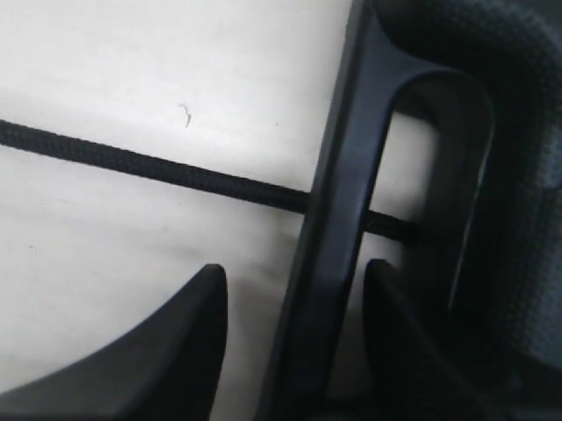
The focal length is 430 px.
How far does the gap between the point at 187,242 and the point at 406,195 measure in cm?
7.7

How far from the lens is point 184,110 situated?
144 mm

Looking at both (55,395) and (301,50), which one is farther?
(301,50)

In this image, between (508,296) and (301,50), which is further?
(301,50)

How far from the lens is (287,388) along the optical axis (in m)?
0.109

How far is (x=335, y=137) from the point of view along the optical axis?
10.9 centimetres

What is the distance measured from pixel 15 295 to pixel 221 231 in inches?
2.64

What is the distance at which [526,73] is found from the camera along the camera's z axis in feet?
0.312

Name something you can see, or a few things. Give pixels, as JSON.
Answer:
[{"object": "cord", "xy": [132, 159]}]

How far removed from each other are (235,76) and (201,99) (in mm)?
14

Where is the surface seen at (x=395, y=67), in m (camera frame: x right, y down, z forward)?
(0.028, -0.031, 0.107)

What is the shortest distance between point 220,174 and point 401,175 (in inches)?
2.47

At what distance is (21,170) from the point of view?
13.8 centimetres

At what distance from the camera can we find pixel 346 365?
0.481 ft

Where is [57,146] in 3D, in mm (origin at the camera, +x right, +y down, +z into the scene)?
(-71, -15, 139)

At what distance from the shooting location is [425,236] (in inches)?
5.45

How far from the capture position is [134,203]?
0.142 m

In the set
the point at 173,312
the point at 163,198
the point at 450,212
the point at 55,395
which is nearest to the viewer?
the point at 55,395
